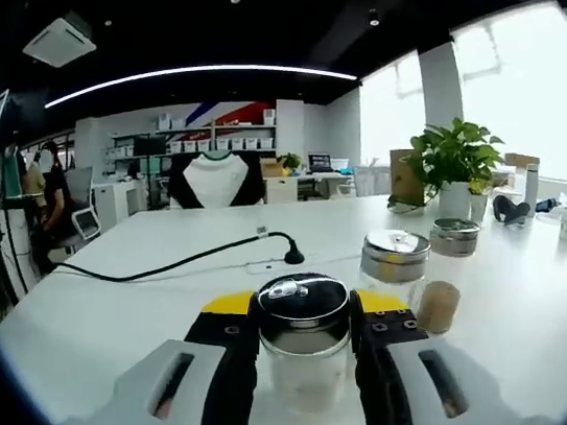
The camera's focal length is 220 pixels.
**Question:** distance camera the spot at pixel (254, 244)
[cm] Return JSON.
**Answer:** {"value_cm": 49.4}

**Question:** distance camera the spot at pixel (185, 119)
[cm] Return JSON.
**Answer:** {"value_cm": 432.7}

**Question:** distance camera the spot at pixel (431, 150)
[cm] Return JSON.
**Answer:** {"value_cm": 65.2}

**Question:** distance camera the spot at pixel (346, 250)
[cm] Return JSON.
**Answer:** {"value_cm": 44.4}

